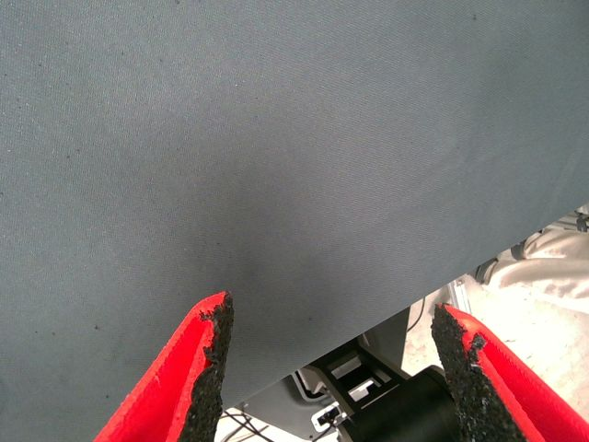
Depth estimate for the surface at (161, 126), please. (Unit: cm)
16.3
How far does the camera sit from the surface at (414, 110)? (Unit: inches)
8.0
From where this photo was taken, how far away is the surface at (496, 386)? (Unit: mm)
68
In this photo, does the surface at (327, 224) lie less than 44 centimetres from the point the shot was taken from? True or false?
True.
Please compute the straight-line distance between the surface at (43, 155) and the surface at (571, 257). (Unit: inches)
60.4
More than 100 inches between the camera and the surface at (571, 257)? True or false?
False.
